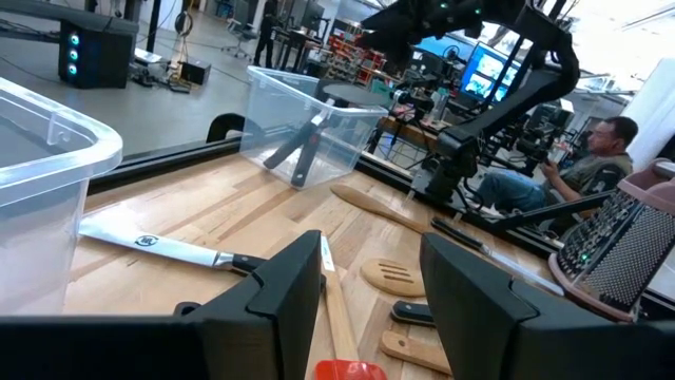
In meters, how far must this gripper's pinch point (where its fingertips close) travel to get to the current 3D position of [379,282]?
0.302

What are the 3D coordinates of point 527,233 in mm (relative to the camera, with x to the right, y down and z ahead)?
(437, 94, 789)

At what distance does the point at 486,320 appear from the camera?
6.6cm

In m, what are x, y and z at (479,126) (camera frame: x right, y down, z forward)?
(0.283, -0.136, 0.692)

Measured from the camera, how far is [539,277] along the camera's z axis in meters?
0.633

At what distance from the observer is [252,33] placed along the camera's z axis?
4266 mm

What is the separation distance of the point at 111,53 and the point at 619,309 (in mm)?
3773

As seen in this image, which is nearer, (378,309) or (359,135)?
(378,309)

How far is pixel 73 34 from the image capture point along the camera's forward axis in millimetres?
2752

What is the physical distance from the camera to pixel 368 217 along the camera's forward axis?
573mm

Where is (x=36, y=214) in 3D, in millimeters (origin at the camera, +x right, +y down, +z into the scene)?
(-135, 10, 150)

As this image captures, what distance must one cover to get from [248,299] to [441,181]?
72.5cm

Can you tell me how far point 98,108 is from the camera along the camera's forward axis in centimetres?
255.6

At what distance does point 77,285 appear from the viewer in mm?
257

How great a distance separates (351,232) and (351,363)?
235 mm

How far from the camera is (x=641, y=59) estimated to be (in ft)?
13.356

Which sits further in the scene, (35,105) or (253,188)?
(253,188)

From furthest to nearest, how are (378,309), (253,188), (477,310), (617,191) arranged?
1. (617,191)
2. (253,188)
3. (378,309)
4. (477,310)

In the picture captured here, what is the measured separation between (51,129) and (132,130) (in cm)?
261.2

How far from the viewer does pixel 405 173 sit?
84.2 centimetres

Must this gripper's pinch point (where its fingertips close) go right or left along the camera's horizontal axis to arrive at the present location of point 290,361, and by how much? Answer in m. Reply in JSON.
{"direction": "left", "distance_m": 0.020}

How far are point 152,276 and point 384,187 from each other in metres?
0.546

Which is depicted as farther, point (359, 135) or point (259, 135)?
point (359, 135)

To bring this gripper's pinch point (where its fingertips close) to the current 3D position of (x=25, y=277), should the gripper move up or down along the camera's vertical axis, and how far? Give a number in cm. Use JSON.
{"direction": "down", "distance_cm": 2.2}

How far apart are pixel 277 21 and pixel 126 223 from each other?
3.948 meters

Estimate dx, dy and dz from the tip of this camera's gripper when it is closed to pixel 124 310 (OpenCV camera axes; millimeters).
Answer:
(-171, 69, 144)

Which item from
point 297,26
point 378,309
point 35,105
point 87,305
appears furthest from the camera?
point 297,26
